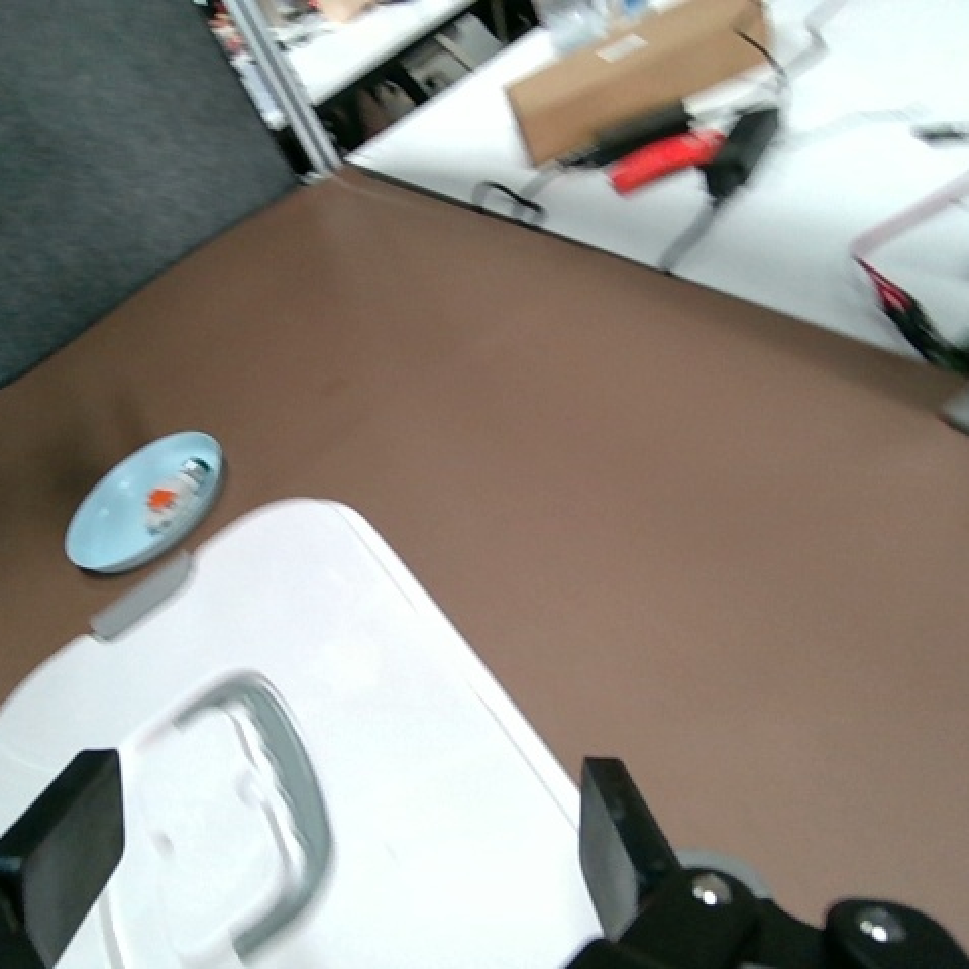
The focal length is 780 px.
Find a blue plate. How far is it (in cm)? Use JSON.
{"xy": [108, 540], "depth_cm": 77.6}
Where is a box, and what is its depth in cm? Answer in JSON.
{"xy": [685, 49], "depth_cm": 90.4}
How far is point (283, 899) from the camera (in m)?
0.261
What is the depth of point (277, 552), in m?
0.395
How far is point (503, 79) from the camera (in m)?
1.293
